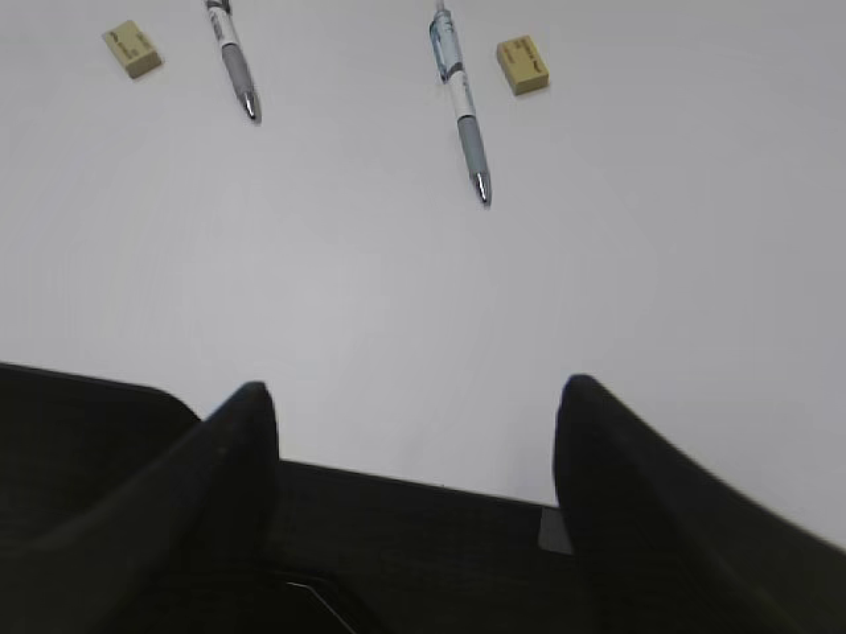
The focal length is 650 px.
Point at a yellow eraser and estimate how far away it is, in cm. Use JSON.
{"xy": [518, 56], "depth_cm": 38.5}
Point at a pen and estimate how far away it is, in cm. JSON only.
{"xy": [442, 29], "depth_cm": 39.8}
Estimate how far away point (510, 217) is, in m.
0.356
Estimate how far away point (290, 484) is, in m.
0.322
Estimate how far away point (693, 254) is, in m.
0.344
